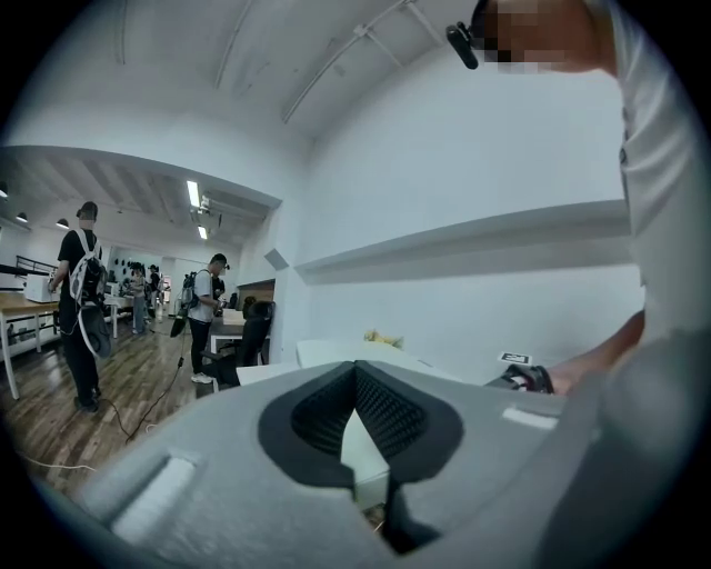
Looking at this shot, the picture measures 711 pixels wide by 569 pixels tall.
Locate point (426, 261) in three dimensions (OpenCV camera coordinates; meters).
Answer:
(0.319, -0.096, 0.727)

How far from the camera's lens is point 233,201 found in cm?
256.8

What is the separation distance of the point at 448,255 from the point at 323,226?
82.3cm

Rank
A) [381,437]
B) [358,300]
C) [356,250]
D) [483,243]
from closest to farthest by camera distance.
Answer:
[381,437], [483,243], [356,250], [358,300]

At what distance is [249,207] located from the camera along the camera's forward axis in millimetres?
2790

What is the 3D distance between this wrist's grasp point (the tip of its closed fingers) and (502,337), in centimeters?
63.6

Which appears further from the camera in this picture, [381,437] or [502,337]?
[502,337]

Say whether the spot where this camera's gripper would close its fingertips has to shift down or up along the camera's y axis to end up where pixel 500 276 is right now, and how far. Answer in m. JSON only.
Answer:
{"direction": "up", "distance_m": 0.077}

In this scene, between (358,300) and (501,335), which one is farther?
(358,300)

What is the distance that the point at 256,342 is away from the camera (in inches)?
53.49

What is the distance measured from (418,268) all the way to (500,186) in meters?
0.467

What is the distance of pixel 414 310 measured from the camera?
2.418 feet

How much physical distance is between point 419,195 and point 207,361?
7.332 feet

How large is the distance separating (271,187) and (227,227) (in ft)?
12.827

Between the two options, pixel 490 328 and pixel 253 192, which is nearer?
pixel 490 328

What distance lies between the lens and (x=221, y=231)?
4.191 metres

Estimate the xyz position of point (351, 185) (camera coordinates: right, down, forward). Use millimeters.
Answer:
(-27, -618, 971)

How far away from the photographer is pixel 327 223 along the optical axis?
109.5 centimetres

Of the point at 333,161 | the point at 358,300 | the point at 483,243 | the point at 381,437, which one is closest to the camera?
the point at 381,437

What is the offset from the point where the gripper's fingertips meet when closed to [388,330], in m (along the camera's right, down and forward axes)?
(0.156, 0.190, 0.714)

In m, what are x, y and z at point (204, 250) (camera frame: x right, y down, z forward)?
(-5.133, -1.097, 4.523)

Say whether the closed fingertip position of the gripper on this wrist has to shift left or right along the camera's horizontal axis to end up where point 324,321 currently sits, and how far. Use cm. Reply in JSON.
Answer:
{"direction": "left", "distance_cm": 24.0}

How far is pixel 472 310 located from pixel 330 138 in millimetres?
1922

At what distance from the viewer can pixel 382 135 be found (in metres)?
0.840

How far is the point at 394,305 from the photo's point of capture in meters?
0.819

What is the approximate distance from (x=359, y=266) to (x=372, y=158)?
67.0 centimetres

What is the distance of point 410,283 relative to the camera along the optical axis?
0.772 m
